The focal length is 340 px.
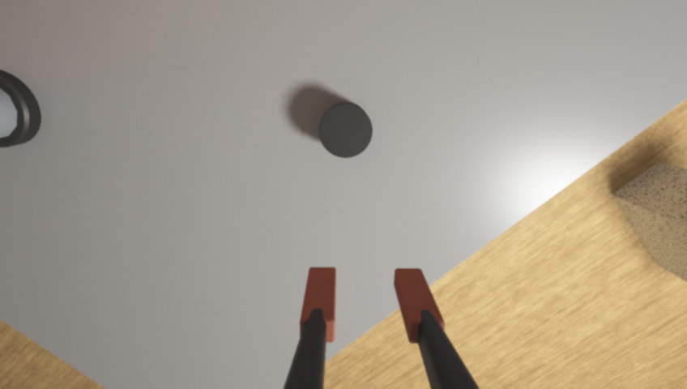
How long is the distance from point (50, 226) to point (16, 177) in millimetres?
73

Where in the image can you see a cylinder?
(345, 130)

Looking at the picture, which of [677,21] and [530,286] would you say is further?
[530,286]

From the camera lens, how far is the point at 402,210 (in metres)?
0.463

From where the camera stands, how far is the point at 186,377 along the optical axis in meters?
0.552

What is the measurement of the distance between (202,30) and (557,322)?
5.911 feet

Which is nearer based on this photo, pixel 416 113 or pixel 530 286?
pixel 416 113

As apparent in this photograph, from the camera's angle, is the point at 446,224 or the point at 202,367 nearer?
the point at 446,224

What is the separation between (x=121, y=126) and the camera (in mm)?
420

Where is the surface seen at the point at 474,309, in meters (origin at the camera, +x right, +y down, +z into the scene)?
(0.583, 0.515, 1.524)

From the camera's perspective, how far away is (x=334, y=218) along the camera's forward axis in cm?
46.5

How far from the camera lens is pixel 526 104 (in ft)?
1.378

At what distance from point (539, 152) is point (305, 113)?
302 mm

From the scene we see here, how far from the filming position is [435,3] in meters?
0.382

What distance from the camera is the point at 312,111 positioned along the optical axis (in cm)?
41.8

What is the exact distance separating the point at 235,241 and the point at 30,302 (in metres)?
0.324

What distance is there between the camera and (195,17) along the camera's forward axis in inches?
15.06

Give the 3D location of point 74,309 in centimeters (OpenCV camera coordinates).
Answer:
(-39.9, 17.0, 50.6)
